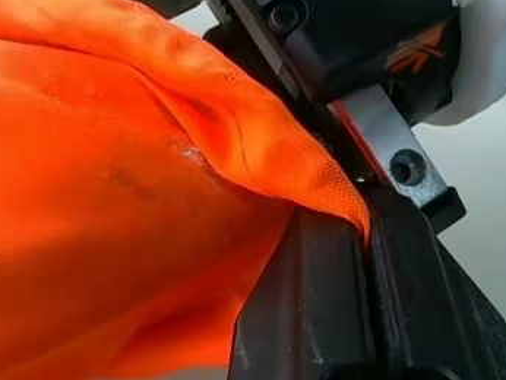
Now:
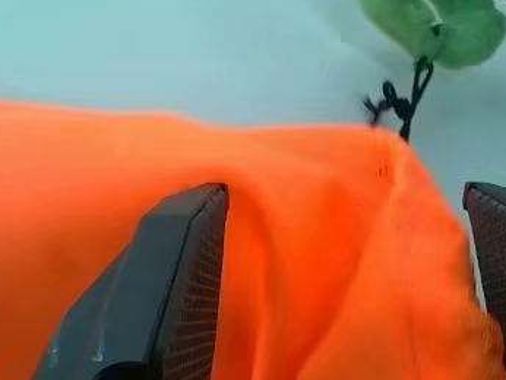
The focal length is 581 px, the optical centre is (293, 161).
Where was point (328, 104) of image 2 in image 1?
hidden
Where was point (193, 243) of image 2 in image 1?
on the gripper
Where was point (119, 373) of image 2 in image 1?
on the gripper
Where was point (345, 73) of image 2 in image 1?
hidden
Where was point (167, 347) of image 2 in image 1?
on the gripper
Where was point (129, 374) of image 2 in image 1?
on the gripper
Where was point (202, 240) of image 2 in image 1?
on the gripper
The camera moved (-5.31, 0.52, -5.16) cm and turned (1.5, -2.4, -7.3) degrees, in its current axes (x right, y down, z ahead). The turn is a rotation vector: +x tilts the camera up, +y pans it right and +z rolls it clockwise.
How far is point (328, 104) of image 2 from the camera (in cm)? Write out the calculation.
In image 1: hidden, so can't triangulate
Estimated depth ~ 23.2 cm
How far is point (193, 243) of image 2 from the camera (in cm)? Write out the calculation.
In image 1: it moves with the camera, so can't triangulate
Estimated depth ~ 7.7 cm
